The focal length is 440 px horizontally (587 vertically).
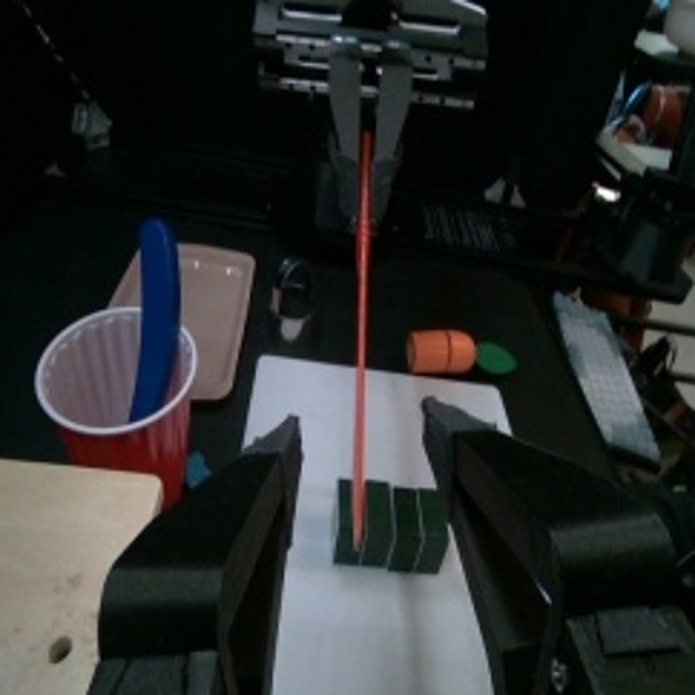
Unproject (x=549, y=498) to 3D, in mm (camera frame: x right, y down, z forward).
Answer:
(38, 21, 82)

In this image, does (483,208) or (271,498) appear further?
(483,208)

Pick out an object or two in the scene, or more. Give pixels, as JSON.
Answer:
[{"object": "sushi roll", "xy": [386, 526]}]

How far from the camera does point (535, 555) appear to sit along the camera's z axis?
8.0cm

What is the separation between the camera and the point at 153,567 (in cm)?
7.2

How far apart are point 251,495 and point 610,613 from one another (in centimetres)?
6.8

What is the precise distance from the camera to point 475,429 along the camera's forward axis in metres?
0.117

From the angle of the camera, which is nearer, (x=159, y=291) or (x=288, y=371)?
(x=159, y=291)

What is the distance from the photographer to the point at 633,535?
0.236ft

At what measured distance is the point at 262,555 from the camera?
0.112 metres

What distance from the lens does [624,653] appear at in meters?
0.066

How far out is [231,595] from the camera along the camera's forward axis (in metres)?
0.077

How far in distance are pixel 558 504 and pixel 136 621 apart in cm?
7.4

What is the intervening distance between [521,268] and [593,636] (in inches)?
24.18

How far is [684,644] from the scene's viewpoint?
2.61 inches

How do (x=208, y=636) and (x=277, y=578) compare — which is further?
(x=277, y=578)

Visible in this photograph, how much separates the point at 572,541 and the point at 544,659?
0.022m

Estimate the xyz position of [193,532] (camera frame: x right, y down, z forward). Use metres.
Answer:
(-0.028, 0.026, 0.081)
